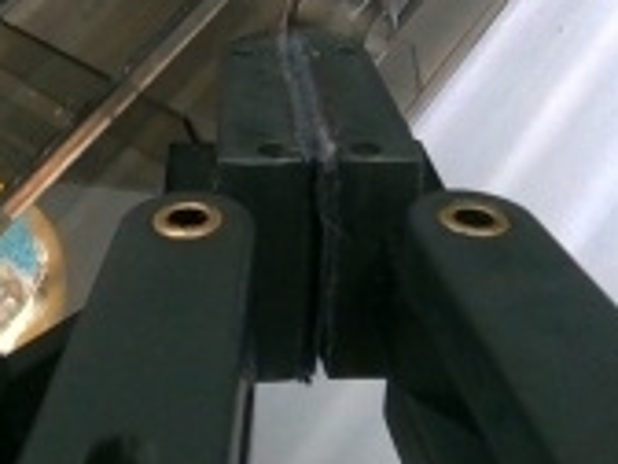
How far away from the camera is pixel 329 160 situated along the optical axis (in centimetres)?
8.7

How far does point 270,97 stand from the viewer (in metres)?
0.099

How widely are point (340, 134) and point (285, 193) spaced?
0.010m

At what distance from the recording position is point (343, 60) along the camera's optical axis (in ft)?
0.362

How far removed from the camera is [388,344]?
0.093m

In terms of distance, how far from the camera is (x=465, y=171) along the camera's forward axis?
0.613 ft

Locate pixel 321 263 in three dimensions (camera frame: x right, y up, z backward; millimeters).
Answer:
(1, -3, -91)

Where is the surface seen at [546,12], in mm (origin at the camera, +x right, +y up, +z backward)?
(61, 57, -206)

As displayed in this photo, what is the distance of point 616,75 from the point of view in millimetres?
192

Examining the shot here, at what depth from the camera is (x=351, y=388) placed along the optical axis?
0.548 feet

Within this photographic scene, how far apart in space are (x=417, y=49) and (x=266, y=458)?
3.72 inches

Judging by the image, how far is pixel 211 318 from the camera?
6.5cm

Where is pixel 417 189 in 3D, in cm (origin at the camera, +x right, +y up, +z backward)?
(1.2, 0.5, -8.8)

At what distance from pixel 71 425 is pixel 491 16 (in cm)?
17.7

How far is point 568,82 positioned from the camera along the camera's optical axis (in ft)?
0.635

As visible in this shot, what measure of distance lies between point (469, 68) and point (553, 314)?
144 mm
